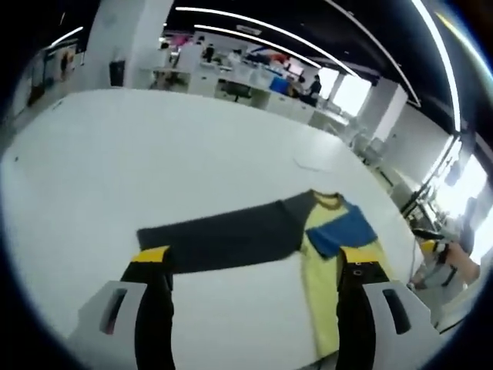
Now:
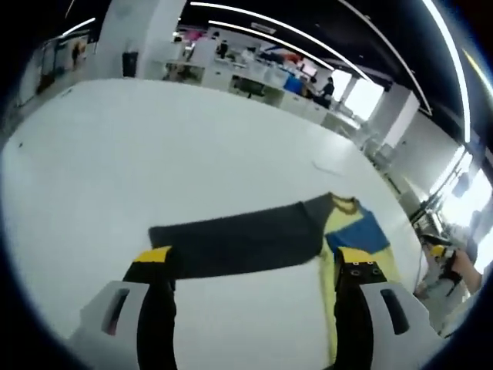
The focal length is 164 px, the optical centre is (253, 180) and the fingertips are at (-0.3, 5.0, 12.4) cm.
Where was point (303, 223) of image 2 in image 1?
[283, 221]
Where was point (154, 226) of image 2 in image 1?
[142, 228]
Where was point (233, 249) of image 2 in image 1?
[215, 246]
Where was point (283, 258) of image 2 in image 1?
[264, 254]
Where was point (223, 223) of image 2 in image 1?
[205, 222]
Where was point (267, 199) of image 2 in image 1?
[247, 199]
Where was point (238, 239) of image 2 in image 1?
[219, 237]
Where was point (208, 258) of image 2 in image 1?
[192, 256]
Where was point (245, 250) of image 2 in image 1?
[226, 248]
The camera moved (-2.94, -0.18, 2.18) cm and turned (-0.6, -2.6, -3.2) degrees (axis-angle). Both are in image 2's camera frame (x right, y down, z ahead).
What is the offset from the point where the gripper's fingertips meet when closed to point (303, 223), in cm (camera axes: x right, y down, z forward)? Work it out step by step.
Match in image 1: (283, 221)
Lens distortion: too large to triangulate
Depth by eye ~ 34.0 cm
Right of the camera ~ 11.2 cm
Down from the camera ~ 9.6 cm
Offset = (right, down, depth) - fingertips = (11.2, 9.6, 34.0) - (-0.3, 5.0, 12.4) = (11.5, 4.6, 21.6) cm
Would closing now pinch that exact spot? no
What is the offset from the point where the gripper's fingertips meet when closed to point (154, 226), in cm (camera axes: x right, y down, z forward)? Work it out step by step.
Match in image 1: (142, 228)
Lens distortion: too large to triangulate
Depth by eye ~ 21.9 cm
Right of the camera ~ -15.7 cm
Down from the camera ~ 7.4 cm
Offset = (right, down, depth) - fingertips = (-15.7, 7.4, 21.9) - (-0.3, 5.0, 12.4) = (-15.4, 2.4, 9.5) cm
Would closing now pinch that exact spot? no
